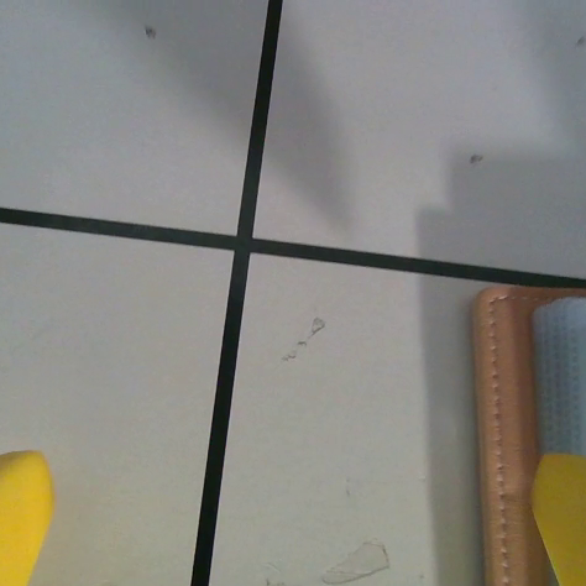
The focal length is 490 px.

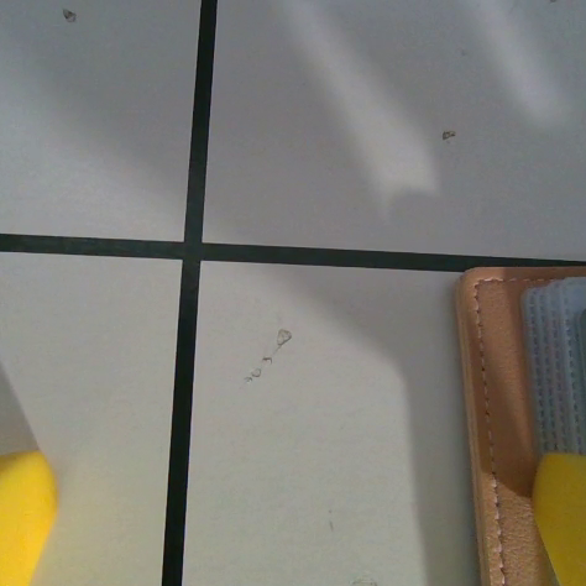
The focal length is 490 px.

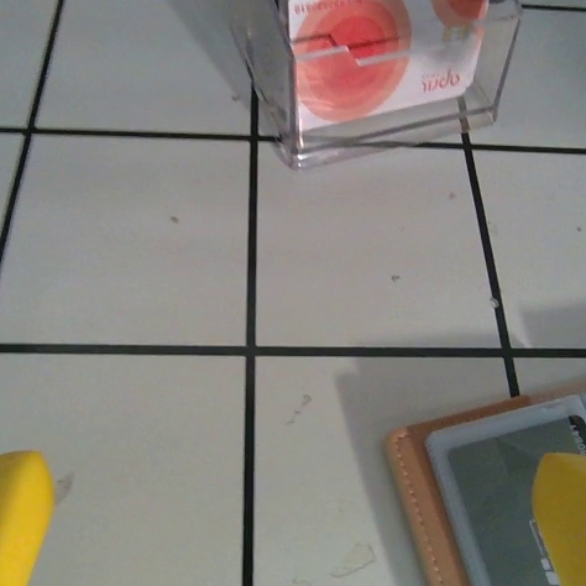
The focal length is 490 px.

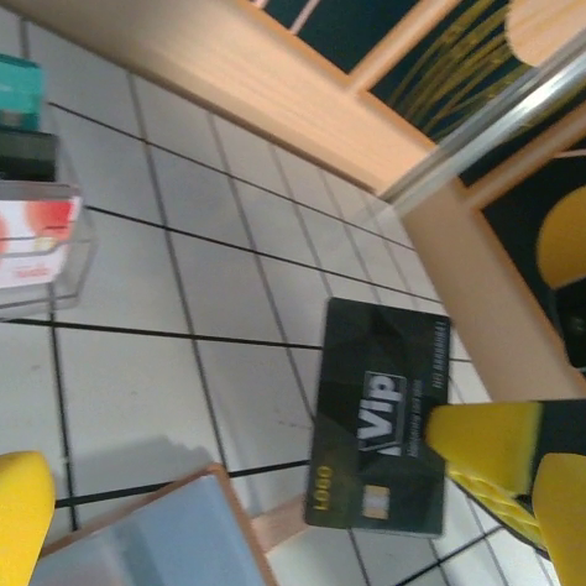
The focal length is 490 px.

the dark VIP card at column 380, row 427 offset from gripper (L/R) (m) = right by 0.03
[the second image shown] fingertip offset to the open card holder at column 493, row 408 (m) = right by 0.04, up by 0.01, forward by 0.01
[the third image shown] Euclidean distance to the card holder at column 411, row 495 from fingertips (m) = 0.09
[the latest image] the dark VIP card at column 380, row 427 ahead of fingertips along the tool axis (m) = 0.08
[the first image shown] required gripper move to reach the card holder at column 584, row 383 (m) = right by 0.07, up by 0.01, forward by 0.02
